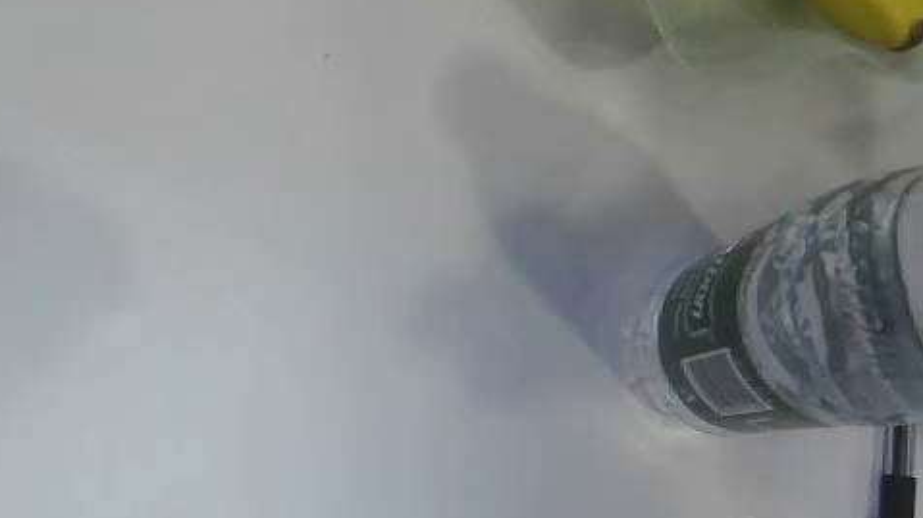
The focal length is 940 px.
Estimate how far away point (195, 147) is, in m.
0.313
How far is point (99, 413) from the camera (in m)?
0.300
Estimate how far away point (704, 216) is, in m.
0.336
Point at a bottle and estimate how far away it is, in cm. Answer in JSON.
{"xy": [827, 322], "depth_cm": 21.8}
